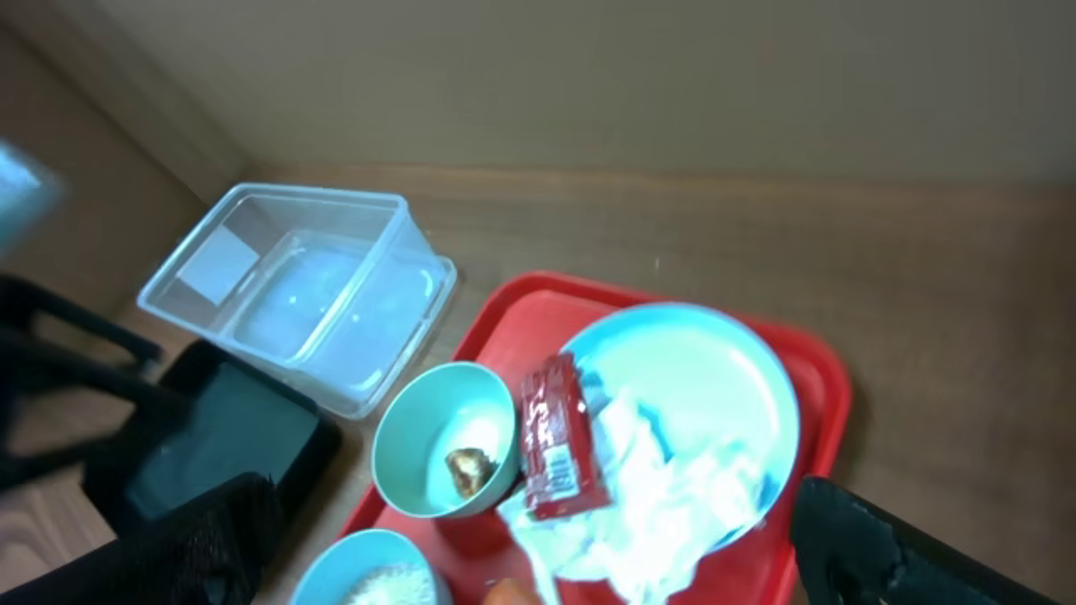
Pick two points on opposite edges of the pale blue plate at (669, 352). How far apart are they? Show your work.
Real span: about 16.8 cm
Edge pixels: (595, 323), (796, 448)
Apparent span = sqrt((796 - 595)^2 + (448 - 323)^2) = 237 px
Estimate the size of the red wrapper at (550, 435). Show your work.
Real span: about 9.9 cm
Edge pixels: (535, 374), (570, 512)
Apparent span = sqrt((570 - 535)^2 + (512 - 374)^2) = 142 px
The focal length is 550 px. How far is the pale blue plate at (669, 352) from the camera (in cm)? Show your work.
Depth = focal length * real span / apparent span = 550 * 16.8 / 237 = 39.0 cm
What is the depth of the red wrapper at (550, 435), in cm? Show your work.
Depth = focal length * real span / apparent span = 550 * 9.9 / 142 = 38.3 cm
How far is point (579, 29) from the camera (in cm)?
44.0
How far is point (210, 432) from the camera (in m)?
0.575
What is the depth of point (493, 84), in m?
0.537
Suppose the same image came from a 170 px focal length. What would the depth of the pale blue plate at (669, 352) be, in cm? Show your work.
Depth = focal length * real span / apparent span = 170 * 16.8 / 237 = 12.1 cm
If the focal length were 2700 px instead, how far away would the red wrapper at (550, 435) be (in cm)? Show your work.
Depth = focal length * real span / apparent span = 2700 * 9.9 / 142 = 188.2 cm
